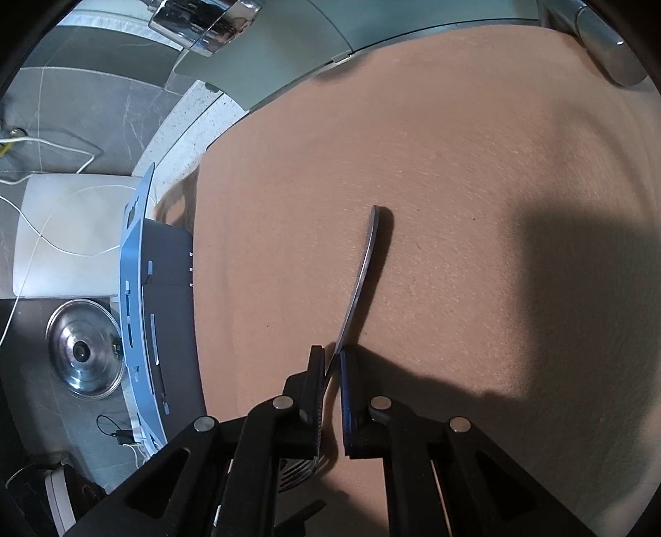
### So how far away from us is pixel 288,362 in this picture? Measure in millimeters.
Approx. 147 millimeters

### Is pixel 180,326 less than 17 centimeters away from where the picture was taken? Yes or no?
No

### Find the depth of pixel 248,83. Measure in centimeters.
Approx. 18.5 centimeters

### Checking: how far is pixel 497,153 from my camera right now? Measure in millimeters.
Approx. 79 millimeters

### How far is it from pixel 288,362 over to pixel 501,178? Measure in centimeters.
Approx. 14.6 centimeters

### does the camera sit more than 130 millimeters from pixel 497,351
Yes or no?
No

